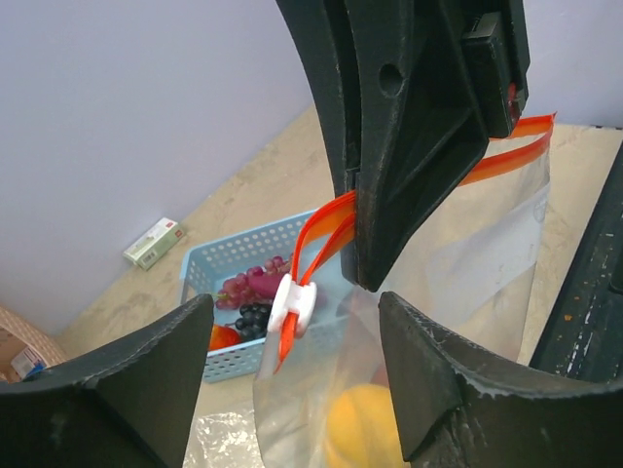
Is pixel (326, 84) farther from the camera than pixel (286, 75), or is it the other way around? pixel (286, 75)
Quick sanity check: pixel (571, 349) more than 1m out from the camera? Reply YES or NO. NO
Distance, pixel (571, 349) to pixel (326, 84), in metres? 0.446
